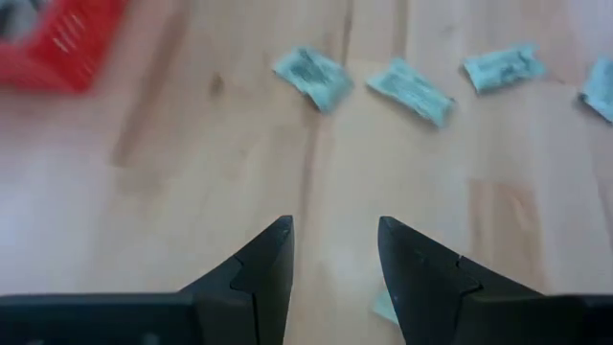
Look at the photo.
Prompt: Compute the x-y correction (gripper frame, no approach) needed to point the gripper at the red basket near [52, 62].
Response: left 14.5 centimetres, then up 5.6 centimetres

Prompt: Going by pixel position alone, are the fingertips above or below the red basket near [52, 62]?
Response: below

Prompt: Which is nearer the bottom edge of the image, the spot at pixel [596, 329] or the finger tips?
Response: the spot at pixel [596, 329]

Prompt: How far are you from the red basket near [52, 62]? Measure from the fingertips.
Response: 17.2 centimetres

